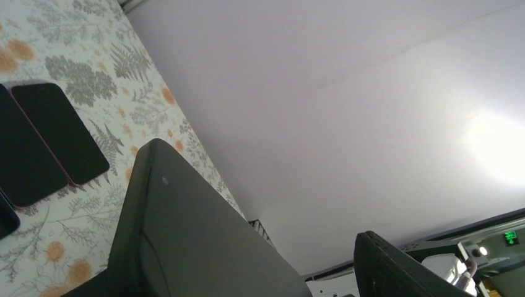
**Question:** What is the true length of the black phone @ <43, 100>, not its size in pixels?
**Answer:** About 14.5 cm

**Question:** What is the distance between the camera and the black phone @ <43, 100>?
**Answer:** About 35.5 cm

